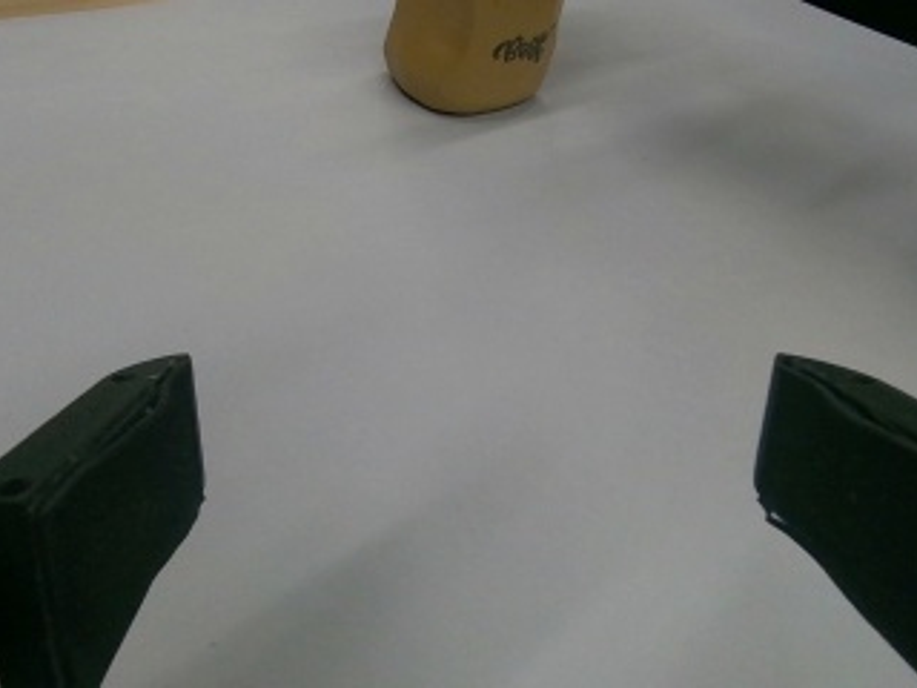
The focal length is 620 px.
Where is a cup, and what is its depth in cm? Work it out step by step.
Pixel: (468, 55)
Opposite edges: (385, 57), (551, 57)
Size in pixels = 551 − 385 = 166 px
Physical size ≈ 8.2 cm
Depth = focal length × physical size / size in pixels = 620 × 8.2 / 166 = 30.6 cm
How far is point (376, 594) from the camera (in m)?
0.143
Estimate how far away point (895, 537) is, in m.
0.069
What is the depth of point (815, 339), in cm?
22.6
